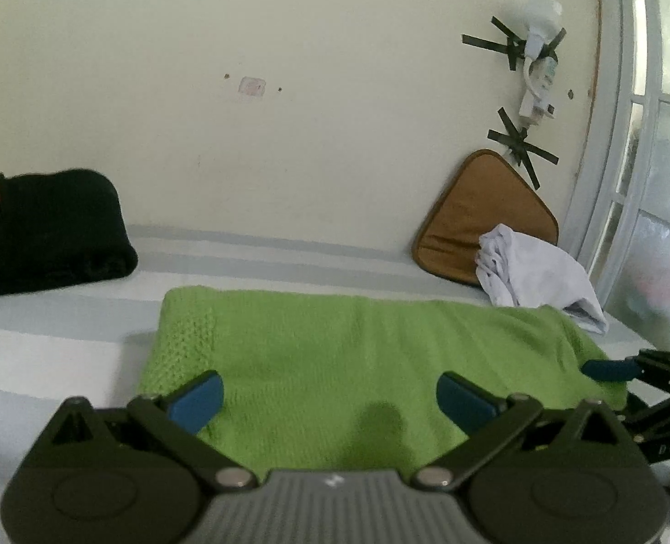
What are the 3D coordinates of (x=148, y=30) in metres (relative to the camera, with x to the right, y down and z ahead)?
(-0.255, -0.341, 0.328)

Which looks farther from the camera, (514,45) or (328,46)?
(514,45)

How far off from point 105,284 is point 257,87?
327 millimetres

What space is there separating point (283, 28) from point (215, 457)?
0.508 metres

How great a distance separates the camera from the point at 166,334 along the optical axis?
0.132 m

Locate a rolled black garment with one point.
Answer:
(42, 234)

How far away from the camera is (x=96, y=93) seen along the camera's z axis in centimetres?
34.1

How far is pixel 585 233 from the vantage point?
0.671 m

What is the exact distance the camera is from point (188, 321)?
14.0 centimetres

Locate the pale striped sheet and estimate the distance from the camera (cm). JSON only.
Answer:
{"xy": [52, 342], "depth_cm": 16.9}

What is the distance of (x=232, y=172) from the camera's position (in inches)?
17.99

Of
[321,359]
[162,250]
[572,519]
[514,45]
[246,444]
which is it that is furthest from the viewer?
[514,45]

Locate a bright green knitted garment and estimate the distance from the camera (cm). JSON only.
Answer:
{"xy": [362, 361], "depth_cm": 16.1}

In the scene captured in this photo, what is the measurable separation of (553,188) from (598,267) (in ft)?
0.723

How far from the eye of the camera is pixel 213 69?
0.387m

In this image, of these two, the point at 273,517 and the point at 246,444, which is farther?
the point at 246,444

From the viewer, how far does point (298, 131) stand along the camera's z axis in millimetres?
460

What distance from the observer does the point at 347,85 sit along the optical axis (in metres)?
0.451

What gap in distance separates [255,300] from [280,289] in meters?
0.164

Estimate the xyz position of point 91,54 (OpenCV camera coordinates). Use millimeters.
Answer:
(-337, -312, 308)
